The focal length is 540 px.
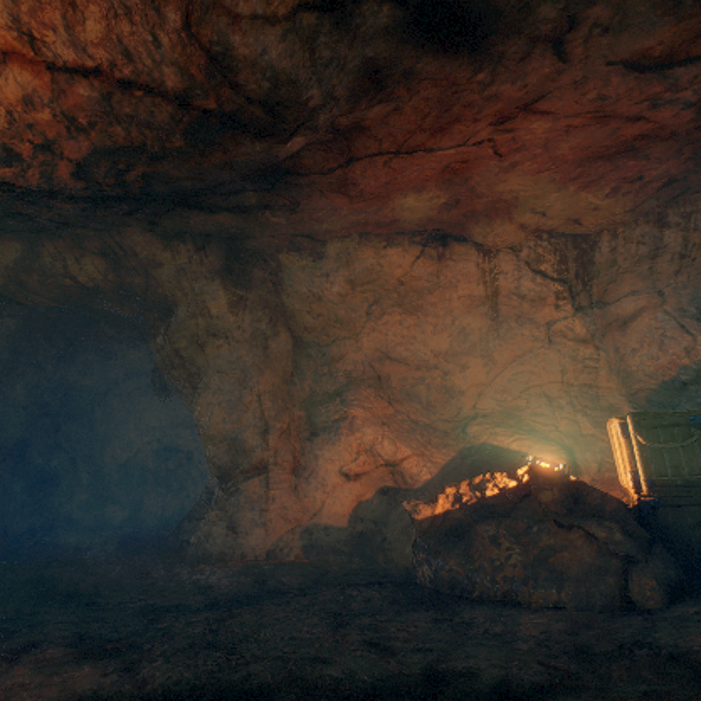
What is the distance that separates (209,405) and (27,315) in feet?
16.3

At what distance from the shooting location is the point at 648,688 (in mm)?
3847

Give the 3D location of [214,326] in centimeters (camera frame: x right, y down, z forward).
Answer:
(-237, -43, 903)

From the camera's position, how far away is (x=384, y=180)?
23.1ft

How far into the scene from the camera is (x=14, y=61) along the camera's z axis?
159 inches

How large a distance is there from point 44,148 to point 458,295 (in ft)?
23.5

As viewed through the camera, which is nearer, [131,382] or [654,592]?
[654,592]

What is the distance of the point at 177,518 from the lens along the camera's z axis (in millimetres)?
15586

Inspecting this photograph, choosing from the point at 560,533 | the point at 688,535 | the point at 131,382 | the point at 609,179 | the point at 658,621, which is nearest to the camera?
the point at 658,621

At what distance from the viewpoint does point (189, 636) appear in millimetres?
4952

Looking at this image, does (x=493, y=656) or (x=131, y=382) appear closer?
(x=493, y=656)

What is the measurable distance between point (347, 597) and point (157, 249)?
225 inches

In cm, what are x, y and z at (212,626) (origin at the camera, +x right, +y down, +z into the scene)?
(-136, 265, 527)

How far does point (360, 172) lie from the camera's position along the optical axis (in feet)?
21.7

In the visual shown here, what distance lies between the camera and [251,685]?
4.00 m

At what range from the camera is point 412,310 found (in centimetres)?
1010

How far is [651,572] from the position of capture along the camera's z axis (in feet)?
18.8

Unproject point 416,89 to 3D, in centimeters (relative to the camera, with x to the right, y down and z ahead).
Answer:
(60, -247, 500)

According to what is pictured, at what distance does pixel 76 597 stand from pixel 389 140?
7.26 metres

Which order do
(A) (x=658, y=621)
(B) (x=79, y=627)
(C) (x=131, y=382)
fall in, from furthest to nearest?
(C) (x=131, y=382) → (B) (x=79, y=627) → (A) (x=658, y=621)

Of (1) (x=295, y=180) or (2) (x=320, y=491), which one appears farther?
(2) (x=320, y=491)

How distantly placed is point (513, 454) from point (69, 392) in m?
11.8

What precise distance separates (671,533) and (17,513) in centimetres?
1578
